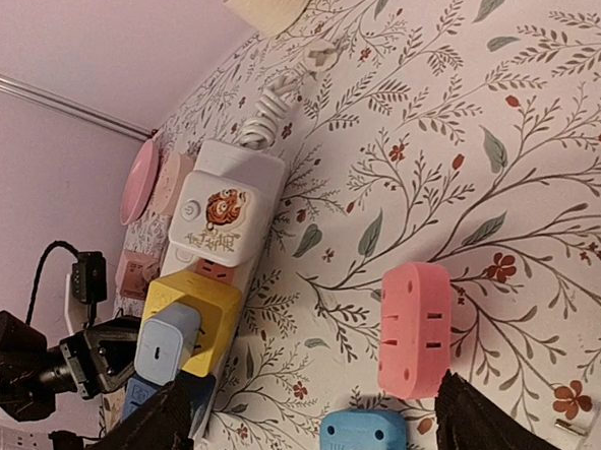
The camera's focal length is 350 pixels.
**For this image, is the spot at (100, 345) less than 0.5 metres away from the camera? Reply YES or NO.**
YES.

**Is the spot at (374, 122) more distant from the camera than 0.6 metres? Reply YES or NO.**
NO.

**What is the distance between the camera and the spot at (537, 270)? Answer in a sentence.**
The spot at (537, 270) appears at a camera distance of 0.139 metres.

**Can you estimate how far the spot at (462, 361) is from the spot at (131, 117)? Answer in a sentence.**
The spot at (131, 117) and the spot at (462, 361) are 0.911 metres apart.

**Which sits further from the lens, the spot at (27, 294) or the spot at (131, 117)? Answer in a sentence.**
Of the spot at (131, 117) and the spot at (27, 294), the one farther from the camera is the spot at (131, 117).

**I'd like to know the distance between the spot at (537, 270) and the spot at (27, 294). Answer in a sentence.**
Measured point to point, the spot at (537, 270) and the spot at (27, 294) are 0.911 metres apart.

